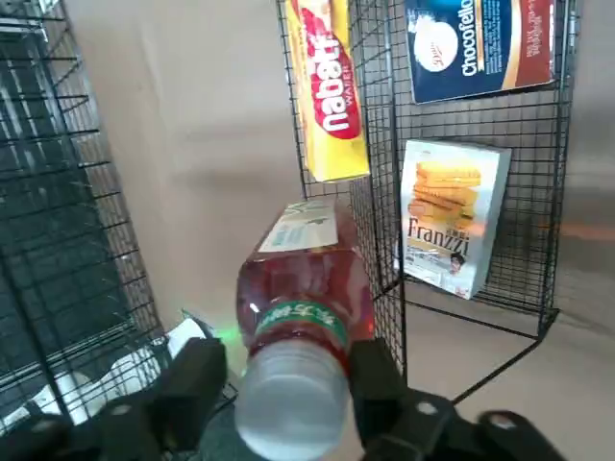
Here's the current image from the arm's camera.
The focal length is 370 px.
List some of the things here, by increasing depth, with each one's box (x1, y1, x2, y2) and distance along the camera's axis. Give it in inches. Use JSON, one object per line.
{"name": "yellow Nabati wafer box", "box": [285, 0, 369, 182], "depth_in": 9.2}
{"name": "blue chocofello box", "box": [406, 0, 554, 104], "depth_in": 12.4}
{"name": "black wire rack", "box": [277, 0, 578, 401], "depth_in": 13.5}
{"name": "white Franzzi biscuit box", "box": [401, 140, 511, 299], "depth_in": 14.7}
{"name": "black wire rack", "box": [0, 0, 168, 434], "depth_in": 58.4}

